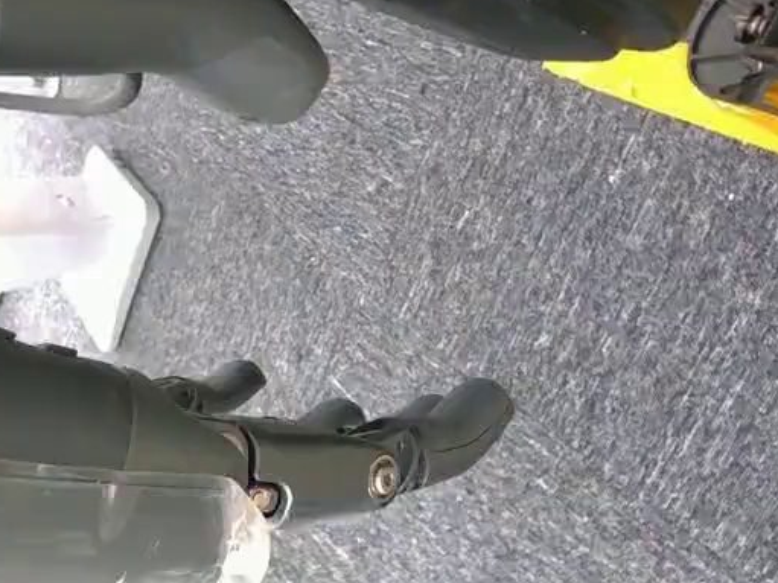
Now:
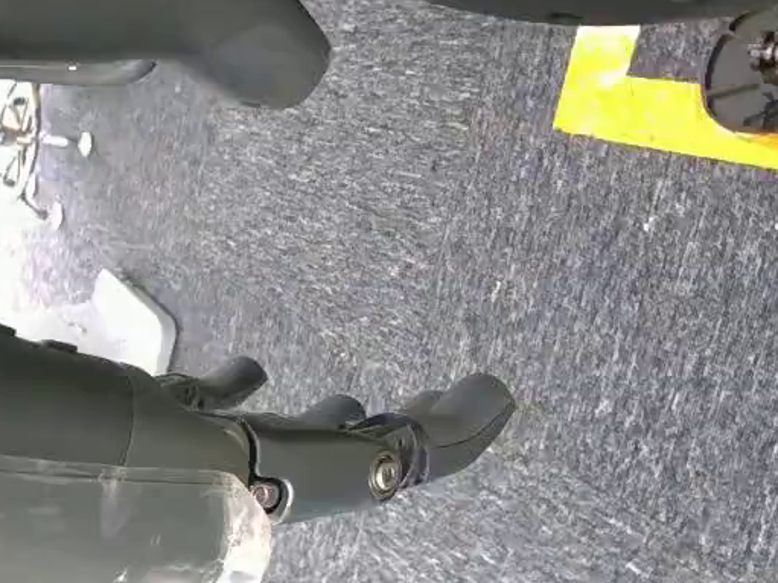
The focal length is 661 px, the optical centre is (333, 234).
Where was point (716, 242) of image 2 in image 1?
[672, 203]
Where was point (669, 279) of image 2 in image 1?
[622, 231]
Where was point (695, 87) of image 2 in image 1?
[682, 47]
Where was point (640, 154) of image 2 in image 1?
[619, 106]
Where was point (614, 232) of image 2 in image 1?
[581, 179]
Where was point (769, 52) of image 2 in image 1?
[754, 25]
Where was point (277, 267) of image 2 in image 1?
[262, 166]
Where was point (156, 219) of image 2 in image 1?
[150, 103]
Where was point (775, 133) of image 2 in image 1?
[748, 105]
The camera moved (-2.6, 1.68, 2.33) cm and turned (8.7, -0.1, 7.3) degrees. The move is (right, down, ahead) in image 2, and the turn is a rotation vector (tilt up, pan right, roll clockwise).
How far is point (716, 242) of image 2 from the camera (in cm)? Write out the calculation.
In image 1: (672, 203)
Lens distortion: small
Without the rotation = (672, 203) rotated by (-8.7, 0.1, -7.3) degrees = (673, 260)
Parallax in x = 673 - 716 = -43 px
Pixels from centre = 673 - 333 = 340 px
Depth = (focal length * move right - pixels from centre * move ahead) / parallax = (661 * (-2.6) - 340 * 2.33) / (-43) = (-1718.6 - 792.2) / (-43) = -2510.8 / (-43) = 58.4 cm
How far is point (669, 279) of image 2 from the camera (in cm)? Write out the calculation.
In image 1: (622, 231)
Lens distortion: small
Without the rotation = (622, 231) rotated by (-8.7, 0.1, -7.3) degrees = (629, 295)
Parallax in x = 629 - 669 = -40 px
Pixels from centre = 629 - 333 = 296 px
Depth = (focal length * move right - pixels from centre * move ahead) / parallax = (661 * (-2.6) - 296 * 2.33) / (-40) = (-1718.6 - 689.68) / (-40) = -2408.28 / (-40) = 60.2 cm
